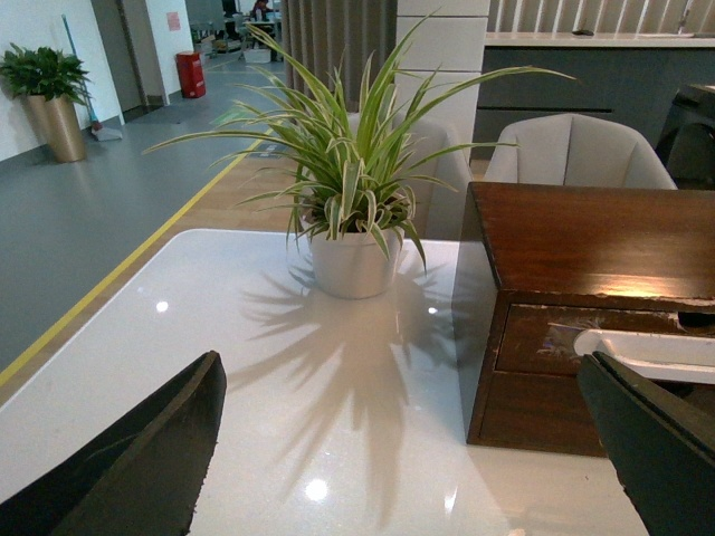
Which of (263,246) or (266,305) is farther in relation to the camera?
(263,246)

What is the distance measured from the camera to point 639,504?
0.278ft

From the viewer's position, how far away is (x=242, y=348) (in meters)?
0.62

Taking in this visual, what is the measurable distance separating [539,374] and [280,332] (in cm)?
37.3

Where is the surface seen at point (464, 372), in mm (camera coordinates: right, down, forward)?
(124, 114, 516)

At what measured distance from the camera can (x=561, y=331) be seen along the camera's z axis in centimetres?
38.1

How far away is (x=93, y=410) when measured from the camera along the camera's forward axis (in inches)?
20.80

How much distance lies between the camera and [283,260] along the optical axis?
2.732 feet

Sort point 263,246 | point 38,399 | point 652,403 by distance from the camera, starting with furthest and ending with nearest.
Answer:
point 263,246 → point 38,399 → point 652,403

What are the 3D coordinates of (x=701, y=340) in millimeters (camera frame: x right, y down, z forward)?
(291, 56, 374)

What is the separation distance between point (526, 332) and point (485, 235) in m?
0.12

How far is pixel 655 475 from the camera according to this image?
79 millimetres

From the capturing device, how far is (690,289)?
0.37 m

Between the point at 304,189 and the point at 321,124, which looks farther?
the point at 304,189

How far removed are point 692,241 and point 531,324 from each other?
217 mm

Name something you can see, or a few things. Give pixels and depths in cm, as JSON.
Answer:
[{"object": "drawer handle", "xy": [648, 348], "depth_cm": 37.7}]

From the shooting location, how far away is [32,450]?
0.48 metres

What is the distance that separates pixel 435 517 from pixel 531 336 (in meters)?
0.19
